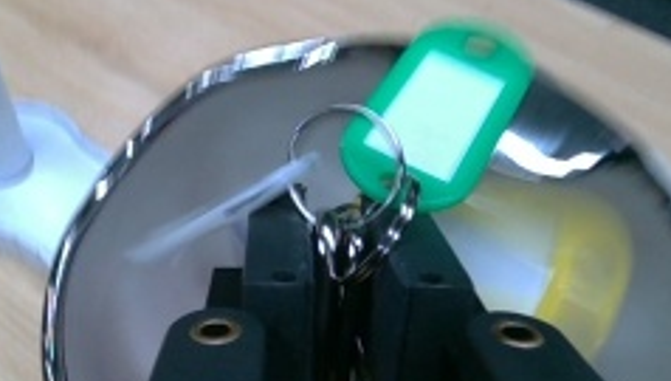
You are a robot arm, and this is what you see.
What's the depth of the point at (325, 246) in this frame? Answer: Close to 10 cm.
depth from camera for the point at (40, 275) Answer: That's 20 cm.
I need to know which is nearer the camera, the point at (156, 286) or the point at (12, 139). Answer: The point at (156, 286) is nearer the lens.
Which is the far one, the point at (587, 328) or the point at (23, 142)? Answer: The point at (23, 142) is farther.
